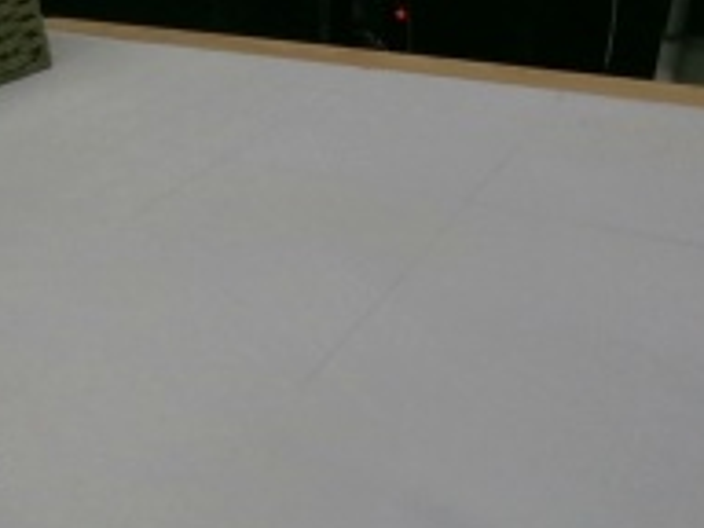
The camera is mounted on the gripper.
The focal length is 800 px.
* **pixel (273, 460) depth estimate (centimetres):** 20
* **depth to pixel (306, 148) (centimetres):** 38
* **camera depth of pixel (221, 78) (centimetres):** 48
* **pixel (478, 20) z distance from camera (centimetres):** 179
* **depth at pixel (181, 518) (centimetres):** 19
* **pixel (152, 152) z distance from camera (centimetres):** 38
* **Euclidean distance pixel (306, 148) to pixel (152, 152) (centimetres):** 7
